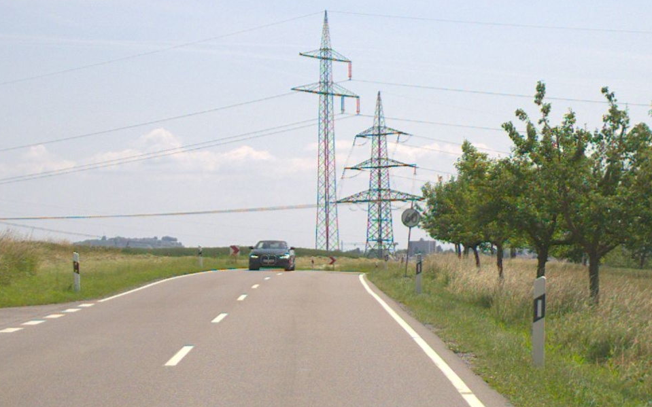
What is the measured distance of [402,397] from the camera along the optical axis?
68.5 feet

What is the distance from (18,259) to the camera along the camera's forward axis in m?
52.7

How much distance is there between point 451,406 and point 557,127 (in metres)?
25.3

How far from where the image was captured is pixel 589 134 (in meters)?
45.1

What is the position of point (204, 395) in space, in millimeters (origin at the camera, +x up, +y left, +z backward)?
(-1727, 1102, -21076)

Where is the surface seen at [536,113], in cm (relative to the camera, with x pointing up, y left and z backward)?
(172, -406, -4504)

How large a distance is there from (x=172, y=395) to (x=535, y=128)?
23504 mm

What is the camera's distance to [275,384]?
22.5 metres

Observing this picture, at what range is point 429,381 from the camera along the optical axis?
77.0ft

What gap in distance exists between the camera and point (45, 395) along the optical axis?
21.2m

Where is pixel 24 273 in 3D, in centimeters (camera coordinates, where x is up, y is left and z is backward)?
(-155, 675, -5210)

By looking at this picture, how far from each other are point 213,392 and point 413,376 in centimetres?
336

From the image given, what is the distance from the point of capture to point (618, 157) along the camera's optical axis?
44.8 m

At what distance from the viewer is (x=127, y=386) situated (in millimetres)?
22117

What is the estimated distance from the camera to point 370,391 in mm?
21747
